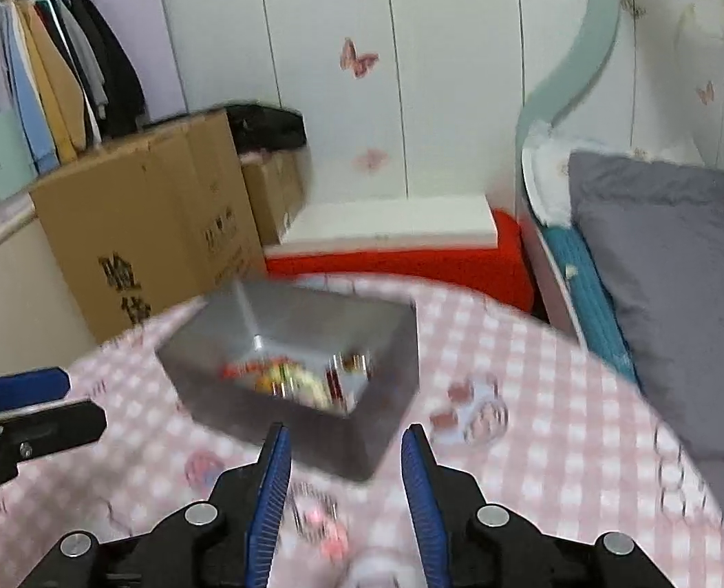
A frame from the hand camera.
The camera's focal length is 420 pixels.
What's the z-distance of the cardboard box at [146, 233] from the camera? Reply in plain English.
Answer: The cardboard box at [146, 233] lies at roughly 80.3 centimeters from the camera.
